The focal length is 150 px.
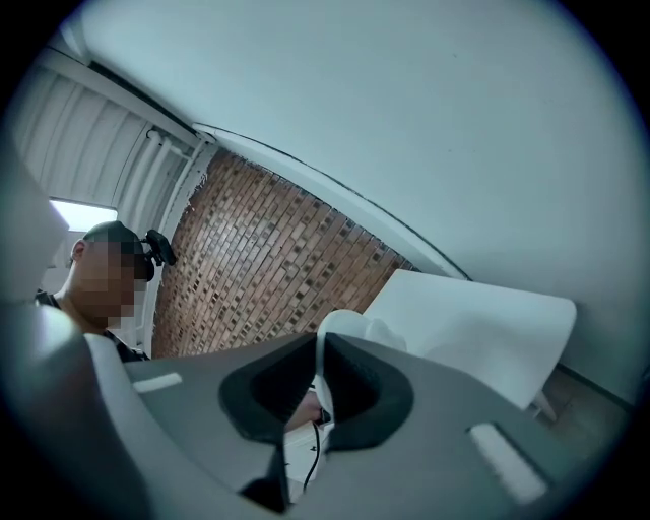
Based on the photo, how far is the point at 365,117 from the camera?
0.185 metres

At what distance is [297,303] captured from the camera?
96.5cm

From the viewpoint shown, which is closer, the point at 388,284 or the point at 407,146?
the point at 407,146

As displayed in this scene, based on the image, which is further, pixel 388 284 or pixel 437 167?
pixel 388 284

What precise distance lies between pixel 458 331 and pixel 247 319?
1193 mm

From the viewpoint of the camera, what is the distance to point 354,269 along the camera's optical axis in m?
0.905

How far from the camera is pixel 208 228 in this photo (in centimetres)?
107.3

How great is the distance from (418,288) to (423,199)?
1.109 feet

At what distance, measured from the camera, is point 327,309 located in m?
0.934

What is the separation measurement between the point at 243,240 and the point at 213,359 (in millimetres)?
1106

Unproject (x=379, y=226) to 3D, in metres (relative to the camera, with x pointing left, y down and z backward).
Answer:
(-0.255, -0.138, -0.659)

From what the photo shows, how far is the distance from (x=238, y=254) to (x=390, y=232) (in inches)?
38.99

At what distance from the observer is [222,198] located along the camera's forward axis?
104.9 cm

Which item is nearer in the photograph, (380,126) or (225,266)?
(380,126)

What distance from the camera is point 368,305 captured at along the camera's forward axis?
0.895 meters

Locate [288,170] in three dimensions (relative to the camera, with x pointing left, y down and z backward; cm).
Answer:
(16.8, -44.0, -70.1)

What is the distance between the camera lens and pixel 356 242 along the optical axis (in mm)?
901

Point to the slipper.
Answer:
(340, 321)
